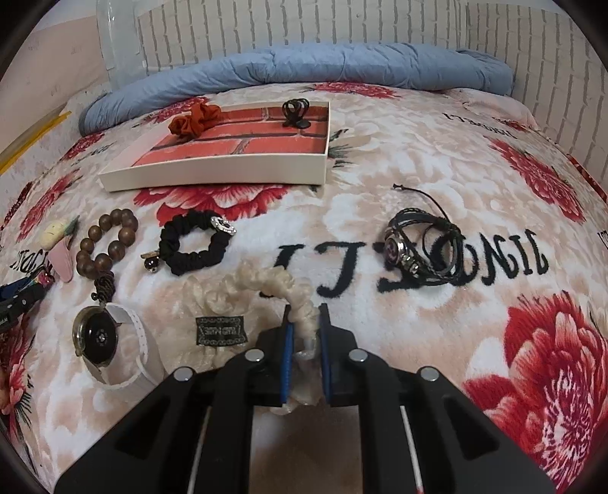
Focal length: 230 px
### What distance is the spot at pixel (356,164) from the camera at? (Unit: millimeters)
259 mm

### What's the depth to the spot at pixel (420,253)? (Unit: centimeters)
17 cm

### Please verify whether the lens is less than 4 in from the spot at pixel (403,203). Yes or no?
no

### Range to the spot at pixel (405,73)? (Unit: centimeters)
60 cm

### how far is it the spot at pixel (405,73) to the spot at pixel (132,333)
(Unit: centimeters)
96 cm

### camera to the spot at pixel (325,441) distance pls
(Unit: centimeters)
8 cm

